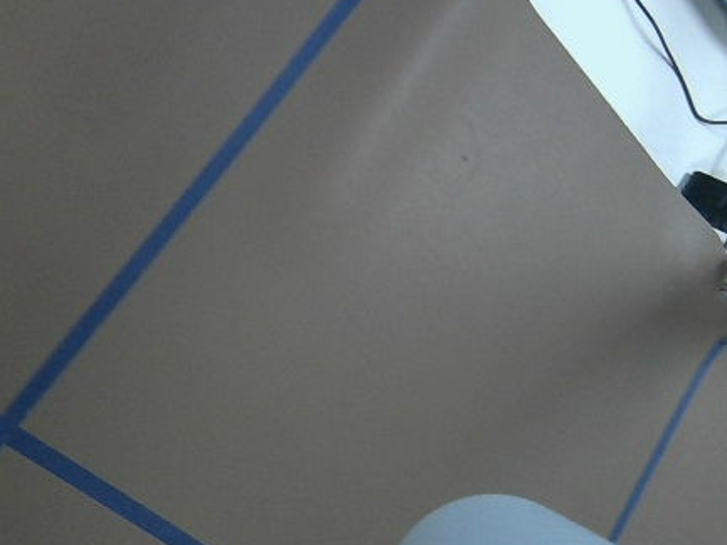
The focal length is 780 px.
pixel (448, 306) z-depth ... 0.491 metres.
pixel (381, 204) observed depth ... 0.466 metres.
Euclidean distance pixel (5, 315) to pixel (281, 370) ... 0.146 metres.
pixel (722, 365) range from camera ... 0.628 metres.
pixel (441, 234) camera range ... 0.488 metres.
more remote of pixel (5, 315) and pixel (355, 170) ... Pixel (355, 170).
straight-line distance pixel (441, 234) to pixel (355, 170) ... 0.071 metres.
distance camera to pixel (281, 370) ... 0.432 metres.
